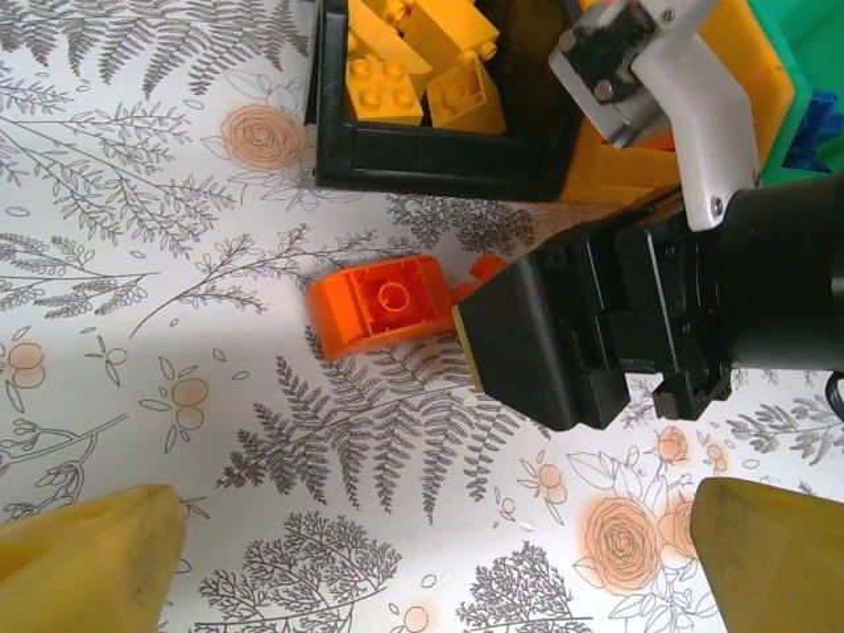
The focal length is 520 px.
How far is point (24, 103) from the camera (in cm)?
22.1
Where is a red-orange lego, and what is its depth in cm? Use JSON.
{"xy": [385, 303], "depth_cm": 21.7}
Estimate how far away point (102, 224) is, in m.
0.211
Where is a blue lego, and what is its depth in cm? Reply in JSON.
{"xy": [822, 124], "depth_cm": 32.6}
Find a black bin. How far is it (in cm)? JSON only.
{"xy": [520, 164], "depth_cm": 24.2}
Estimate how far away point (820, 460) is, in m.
0.280
